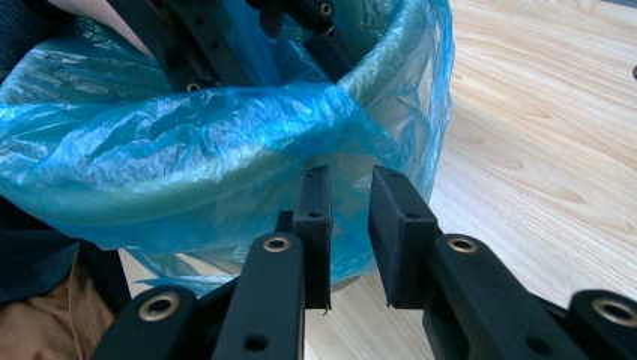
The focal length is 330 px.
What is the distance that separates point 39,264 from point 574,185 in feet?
1.875

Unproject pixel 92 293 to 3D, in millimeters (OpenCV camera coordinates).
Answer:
(-243, 123, 350)

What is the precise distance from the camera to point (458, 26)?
1.370ft

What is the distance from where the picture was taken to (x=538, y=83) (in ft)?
1.090

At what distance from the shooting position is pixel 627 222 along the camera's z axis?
0.237 metres

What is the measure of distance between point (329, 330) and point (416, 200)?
0.199 meters

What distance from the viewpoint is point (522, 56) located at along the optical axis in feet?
1.181

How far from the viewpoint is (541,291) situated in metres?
0.227

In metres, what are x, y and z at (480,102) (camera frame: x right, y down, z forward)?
(0.168, -0.080, 0.337)

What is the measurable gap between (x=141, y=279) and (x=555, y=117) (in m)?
0.423

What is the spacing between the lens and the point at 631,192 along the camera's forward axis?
0.816ft

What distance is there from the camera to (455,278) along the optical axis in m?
0.061

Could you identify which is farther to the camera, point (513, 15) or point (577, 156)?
point (513, 15)

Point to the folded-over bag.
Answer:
(226, 135)

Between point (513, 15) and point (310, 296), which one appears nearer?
point (310, 296)

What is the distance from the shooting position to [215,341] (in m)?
0.061

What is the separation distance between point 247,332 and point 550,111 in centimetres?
35.9

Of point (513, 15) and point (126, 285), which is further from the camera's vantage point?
point (513, 15)
